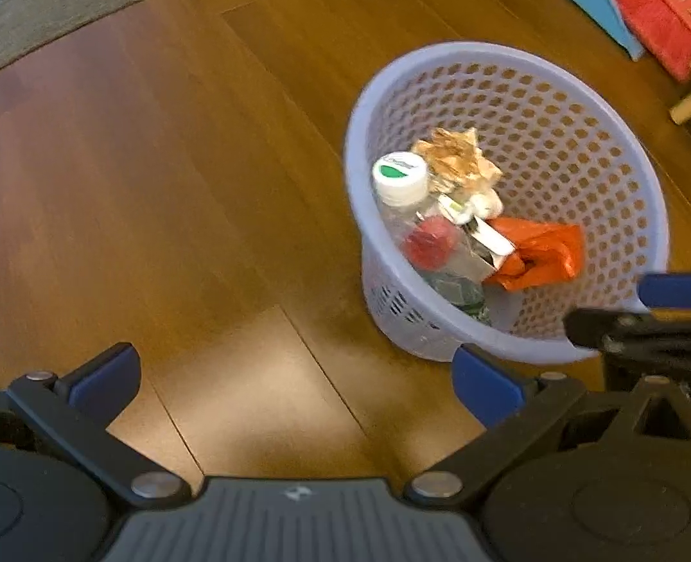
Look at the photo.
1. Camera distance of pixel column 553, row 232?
About 36.8 centimeters
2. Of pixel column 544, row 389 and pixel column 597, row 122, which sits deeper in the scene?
Pixel column 597, row 122
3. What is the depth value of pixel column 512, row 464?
About 7.0 centimeters
